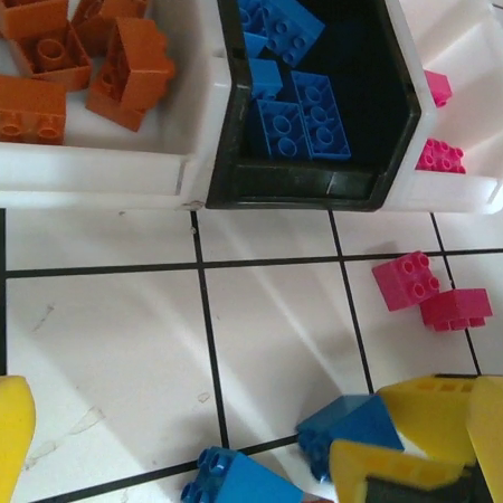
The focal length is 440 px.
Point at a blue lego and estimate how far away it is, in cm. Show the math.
Pixel: (358, 418)
Endpoints: (302, 451), (390, 416)
Size in the image = sqrt((390 - 302)^2 + (451 - 416)^2) = 95 px
Real size ≈ 5.0 cm
Depth = focal length * real size / size in the image = 440 * 5.0 / 95 = 23.2 cm
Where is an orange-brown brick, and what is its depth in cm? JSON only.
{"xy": [27, 106], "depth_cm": 20.3}
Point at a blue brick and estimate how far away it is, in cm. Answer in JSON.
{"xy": [293, 28], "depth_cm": 30.2}
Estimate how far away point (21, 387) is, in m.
0.091
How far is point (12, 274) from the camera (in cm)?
20.8
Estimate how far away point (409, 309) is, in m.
0.306
